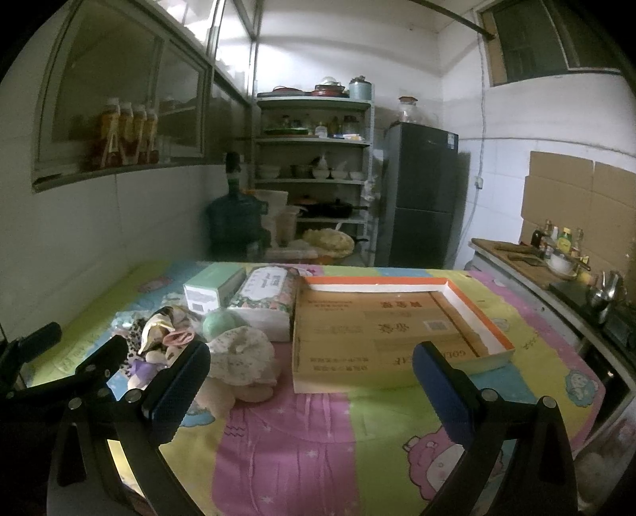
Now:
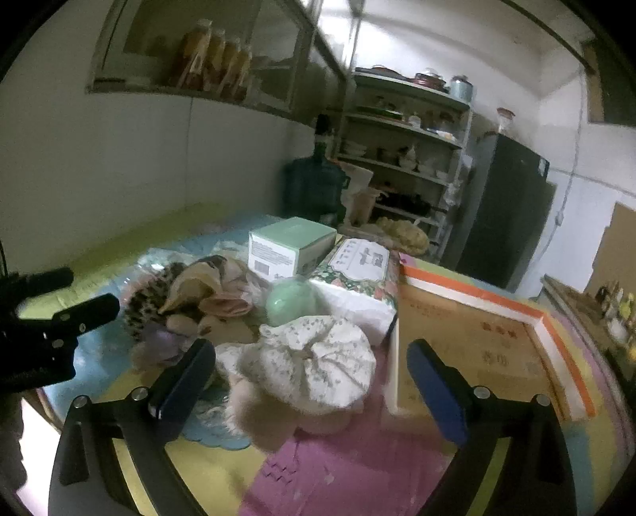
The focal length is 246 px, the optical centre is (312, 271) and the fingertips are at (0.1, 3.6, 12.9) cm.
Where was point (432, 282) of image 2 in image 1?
[333, 283]
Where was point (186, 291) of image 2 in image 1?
[152, 335]
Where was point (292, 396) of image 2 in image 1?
[224, 376]
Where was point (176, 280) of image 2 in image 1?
[144, 330]
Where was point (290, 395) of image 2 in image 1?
[223, 376]
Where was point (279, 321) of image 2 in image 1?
[211, 338]
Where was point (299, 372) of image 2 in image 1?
[226, 363]
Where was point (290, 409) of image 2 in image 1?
[226, 385]
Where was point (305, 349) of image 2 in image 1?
[229, 350]
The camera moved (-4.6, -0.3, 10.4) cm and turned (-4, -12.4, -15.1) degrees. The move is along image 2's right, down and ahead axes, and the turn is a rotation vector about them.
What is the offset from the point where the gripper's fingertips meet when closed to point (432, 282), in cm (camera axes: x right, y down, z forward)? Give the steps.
Match in image 1: (333, 283)
Lens distortion: too large to triangulate
Estimated depth: about 31.7 cm
Right of the camera: about 16.8 cm
Down from the camera: about 1.6 cm
From the fingertips = (right, down, depth) - fingertips = (16.8, 1.6, 31.7) - (0.1, 3.6, 12.9) = (16.7, -2.0, 18.8) cm
Between the fingers? no
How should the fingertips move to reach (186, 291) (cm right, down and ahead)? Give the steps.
Match in image 1: (152, 335)
Lens distortion: too large to triangulate
Estimated depth: about 17.4 cm
Right of the camera: about -9.9 cm
Down from the camera: about 1.6 cm
From the fingertips = (right, down, depth) - fingertips = (-9.9, 1.6, 17.4) - (0.1, 3.6, 12.9) = (-10.0, -2.0, 4.5) cm
Between the fingers? no
